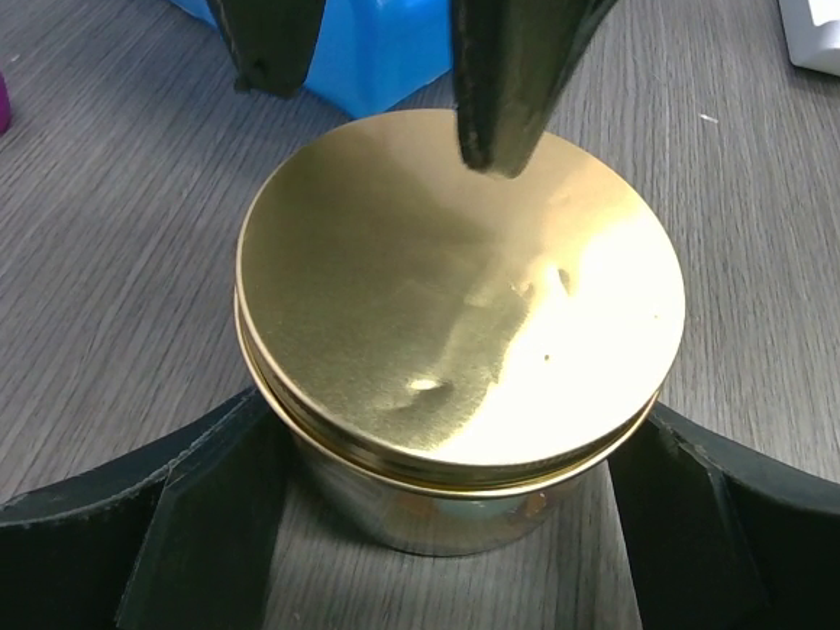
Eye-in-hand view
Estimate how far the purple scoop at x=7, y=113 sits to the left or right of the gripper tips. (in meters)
0.152 m left.

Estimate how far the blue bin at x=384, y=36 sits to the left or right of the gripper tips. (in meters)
0.020 m left.

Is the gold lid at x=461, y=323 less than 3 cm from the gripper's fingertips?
No.

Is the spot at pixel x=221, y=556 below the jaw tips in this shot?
Yes.

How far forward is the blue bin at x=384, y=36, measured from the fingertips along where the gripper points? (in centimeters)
9.1 cm.

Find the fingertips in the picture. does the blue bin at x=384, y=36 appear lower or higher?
Higher.

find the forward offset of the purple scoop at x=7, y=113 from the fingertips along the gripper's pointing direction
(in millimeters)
98 mm.

